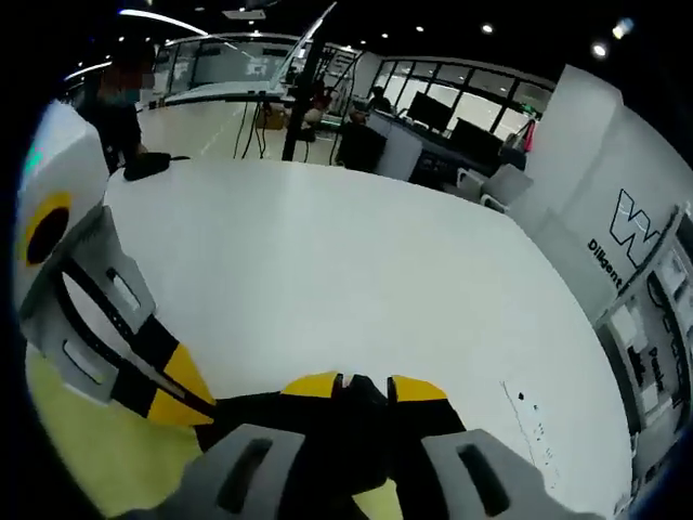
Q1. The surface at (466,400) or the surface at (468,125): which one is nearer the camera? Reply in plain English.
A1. From the camera's viewpoint, the closer of the surface at (466,400) and the surface at (468,125) is the surface at (466,400).

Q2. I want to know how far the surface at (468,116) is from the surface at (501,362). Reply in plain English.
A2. Going straight from the surface at (468,116) to the surface at (501,362) covers 159.2 in.

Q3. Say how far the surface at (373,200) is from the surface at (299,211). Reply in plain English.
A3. From the surface at (373,200) to the surface at (299,211) it is 5.6 in.

